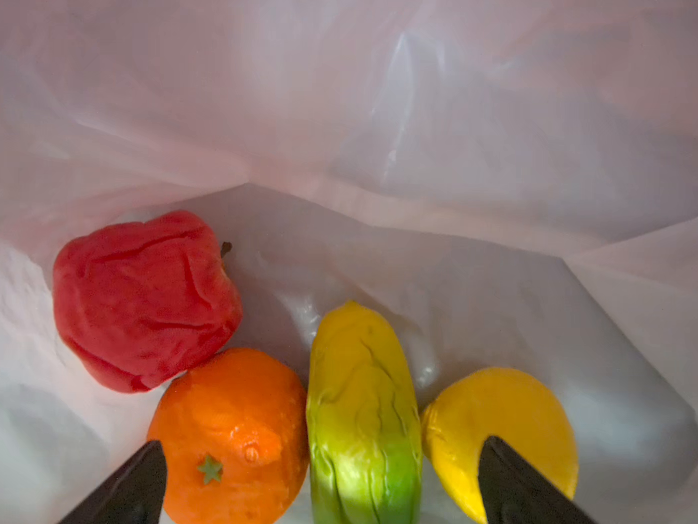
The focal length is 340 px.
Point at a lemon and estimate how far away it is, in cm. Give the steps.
Location: (499, 404)
Endpoints: (432, 464), (568, 420)
Apparent size = √((568 - 432)² + (464 - 420)²) = 143 px
Physical size ≈ 5.3 cm
Depth = focal length × physical size / apparent size = 340 × 5.3 / 143 = 12.6 cm
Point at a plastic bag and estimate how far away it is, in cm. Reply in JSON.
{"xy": [512, 155], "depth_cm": 16.1}
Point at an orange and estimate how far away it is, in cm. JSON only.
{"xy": [229, 427], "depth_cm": 12.2}
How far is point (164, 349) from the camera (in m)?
0.132
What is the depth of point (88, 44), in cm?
20.6
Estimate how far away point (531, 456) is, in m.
0.119
